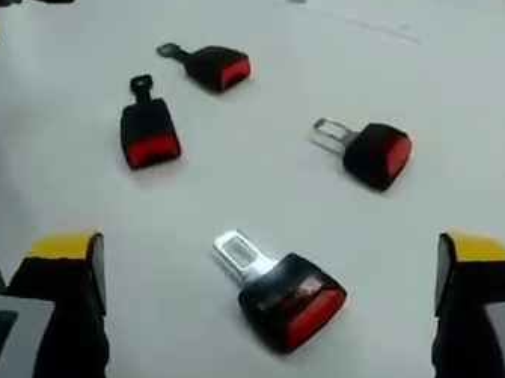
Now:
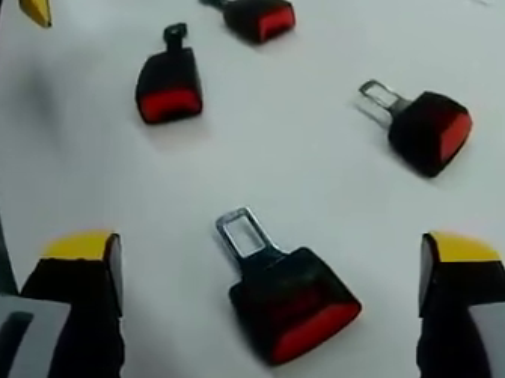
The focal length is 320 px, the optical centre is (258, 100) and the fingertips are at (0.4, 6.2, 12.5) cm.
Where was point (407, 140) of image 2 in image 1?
[359, 164]
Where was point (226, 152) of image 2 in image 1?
[207, 187]
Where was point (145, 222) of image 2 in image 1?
[144, 251]
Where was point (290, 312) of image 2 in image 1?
[292, 306]
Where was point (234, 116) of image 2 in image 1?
[208, 157]
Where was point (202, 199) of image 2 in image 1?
[193, 227]
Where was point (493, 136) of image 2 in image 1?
[435, 155]
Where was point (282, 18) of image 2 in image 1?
[240, 68]
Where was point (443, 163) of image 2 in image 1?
[391, 179]
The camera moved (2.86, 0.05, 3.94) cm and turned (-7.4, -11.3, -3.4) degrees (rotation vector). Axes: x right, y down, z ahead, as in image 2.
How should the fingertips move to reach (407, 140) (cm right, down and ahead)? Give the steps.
Match in image 1: (359, 164)
Lens distortion: too large to triangulate
Depth ≈ 19.2 cm
Right of the camera ≈ 9.8 cm
Down from the camera ≈ 2.7 cm
From the fingertips = (right, down, depth) − fingertips = (9.8, 2.7, 19.2) − (0.4, 6.2, 12.5) = (9.4, -3.5, 6.7) cm
Is that point where the fingertips would close? no
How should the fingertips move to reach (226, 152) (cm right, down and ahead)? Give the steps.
Match in image 1: (207, 187)
Lens distortion: small
Corrected for the turn = (207, 187) rotated by (7.4, 11.3, 3.4) degrees = (267, 142)
Shift in x = 267 − 226 = 41 px
Pixels from centre = 267 − 258 = 9 px
Depth = (focal length × move right − pixels from centre × move ahead) / shift = (320 × 2.86 − 9 × 3.94) / 41 = (915.2 − 35.46) / 41 = 879.74 / 41 = 21.5 cm
Right of the camera = (x − centre x) × depth / focal length = (226 − 258) × 21.5 / 320 = -2.1 cm
Down from the camera = (y − centre y) × depth / focal length = (152 − 100) × 21.5 / 320 = 3.5 cm
From the fingertips = (right, down, depth) − fingertips = (-2.1, 3.5, 21.5) − (0.4, 6.2, 12.5) = (-2.5, -2.7, 9.0) cm
Is that point where the fingertips would close? no
